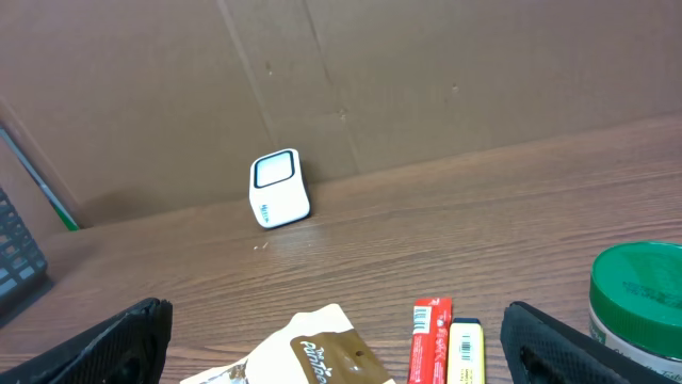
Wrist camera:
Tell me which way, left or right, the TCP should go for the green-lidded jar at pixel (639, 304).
right

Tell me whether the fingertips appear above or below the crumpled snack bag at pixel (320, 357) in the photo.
above

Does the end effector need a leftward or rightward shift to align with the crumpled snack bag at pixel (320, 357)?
left

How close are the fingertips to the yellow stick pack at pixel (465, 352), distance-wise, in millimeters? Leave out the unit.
206

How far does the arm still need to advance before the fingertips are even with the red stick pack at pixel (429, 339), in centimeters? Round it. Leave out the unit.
13

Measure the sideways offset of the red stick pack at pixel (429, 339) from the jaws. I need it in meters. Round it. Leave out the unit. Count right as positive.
0.07

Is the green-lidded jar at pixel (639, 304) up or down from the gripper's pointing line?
down

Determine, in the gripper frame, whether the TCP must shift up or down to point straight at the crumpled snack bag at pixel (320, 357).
down

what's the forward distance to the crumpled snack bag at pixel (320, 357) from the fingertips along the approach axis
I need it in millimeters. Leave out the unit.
129

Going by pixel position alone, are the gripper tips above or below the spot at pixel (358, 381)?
above

